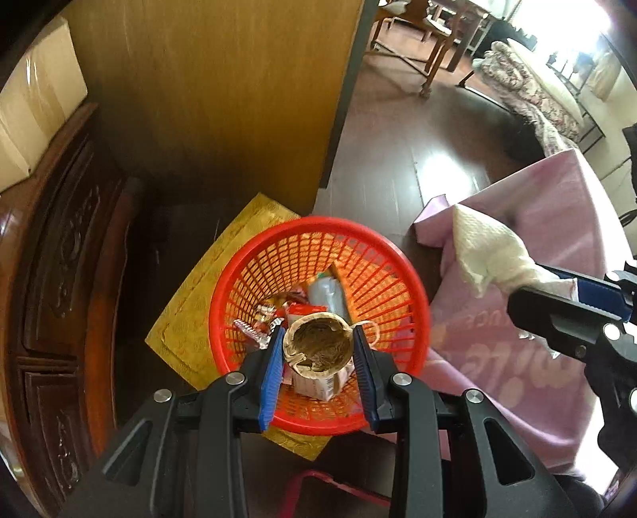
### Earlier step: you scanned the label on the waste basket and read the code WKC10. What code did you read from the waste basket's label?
WKC10

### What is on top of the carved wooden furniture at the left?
A cardboard box

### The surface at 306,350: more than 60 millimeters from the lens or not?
Yes

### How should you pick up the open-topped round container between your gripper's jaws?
Grip it gently by its sides and keep it upright so nothing inside spills out.

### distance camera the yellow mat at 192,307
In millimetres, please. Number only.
379

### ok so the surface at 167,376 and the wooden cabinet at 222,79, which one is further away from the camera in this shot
surface at 167,376

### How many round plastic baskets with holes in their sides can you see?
There is one.

